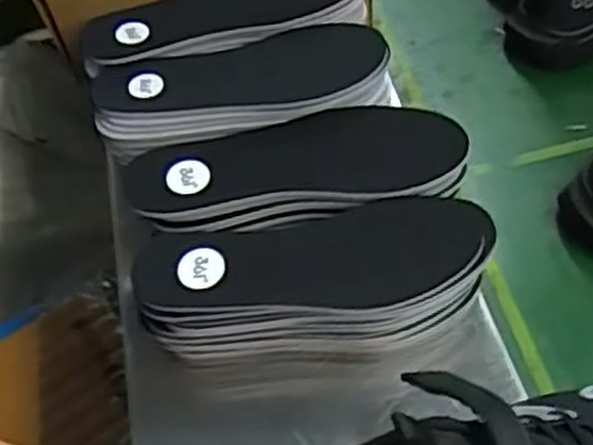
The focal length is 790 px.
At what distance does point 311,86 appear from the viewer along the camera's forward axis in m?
0.538

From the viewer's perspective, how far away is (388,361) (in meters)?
0.525

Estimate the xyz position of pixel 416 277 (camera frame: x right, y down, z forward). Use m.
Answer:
(0.072, 0.032, 0.465)

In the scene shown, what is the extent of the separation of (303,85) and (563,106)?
25.2cm

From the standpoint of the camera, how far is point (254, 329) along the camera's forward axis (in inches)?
19.39

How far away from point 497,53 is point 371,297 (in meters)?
0.340

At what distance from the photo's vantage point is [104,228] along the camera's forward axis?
3.884 ft

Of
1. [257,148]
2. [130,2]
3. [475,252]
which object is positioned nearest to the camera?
[475,252]

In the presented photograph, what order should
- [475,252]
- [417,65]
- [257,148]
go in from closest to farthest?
[475,252] < [257,148] < [417,65]

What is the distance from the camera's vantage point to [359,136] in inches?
21.08

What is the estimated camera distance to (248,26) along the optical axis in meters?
0.575

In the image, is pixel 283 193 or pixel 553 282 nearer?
pixel 283 193

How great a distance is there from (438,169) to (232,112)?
14.6 centimetres

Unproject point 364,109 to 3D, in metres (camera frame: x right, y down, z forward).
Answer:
(0.048, -0.080, 0.548)

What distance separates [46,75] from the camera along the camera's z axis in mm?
1368

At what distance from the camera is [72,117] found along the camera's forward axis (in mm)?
1350

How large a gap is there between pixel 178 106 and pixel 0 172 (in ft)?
2.911

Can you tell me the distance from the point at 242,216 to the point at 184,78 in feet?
0.377

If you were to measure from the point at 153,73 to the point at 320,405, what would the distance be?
257mm

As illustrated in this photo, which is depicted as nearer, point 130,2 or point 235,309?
point 235,309

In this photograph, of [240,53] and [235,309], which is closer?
[235,309]

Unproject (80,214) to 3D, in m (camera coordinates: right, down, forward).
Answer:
(-0.311, -0.016, 1.210)

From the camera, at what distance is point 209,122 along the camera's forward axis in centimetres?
54.4
